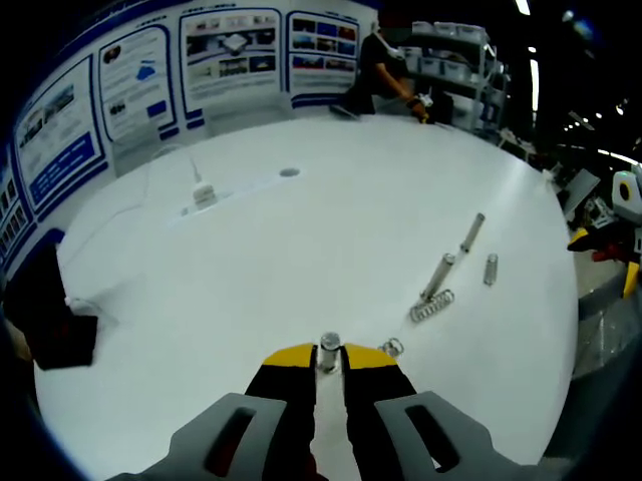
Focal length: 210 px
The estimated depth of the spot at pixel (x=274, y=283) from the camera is 0.210 m.
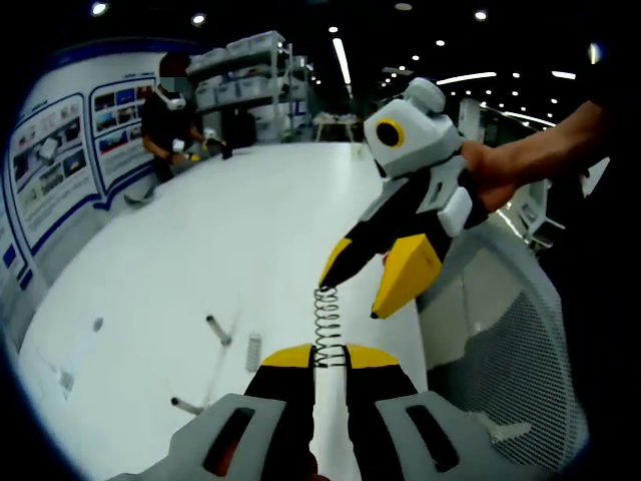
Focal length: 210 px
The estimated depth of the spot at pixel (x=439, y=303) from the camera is 0.289 m.
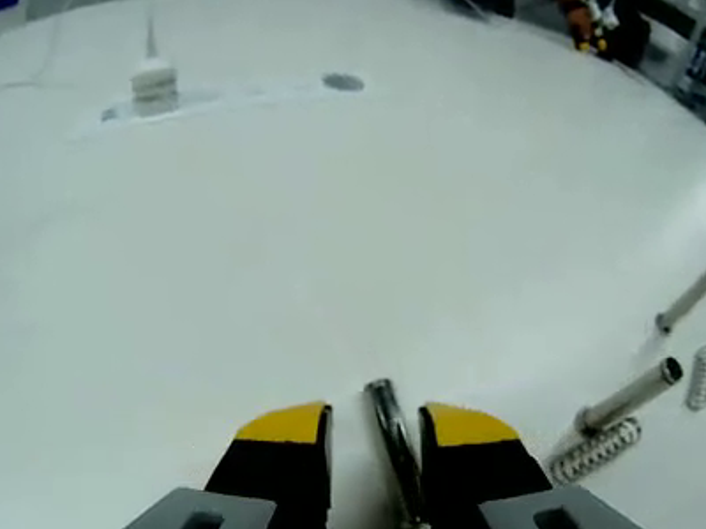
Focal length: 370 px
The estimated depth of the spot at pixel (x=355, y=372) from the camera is 0.149 m.
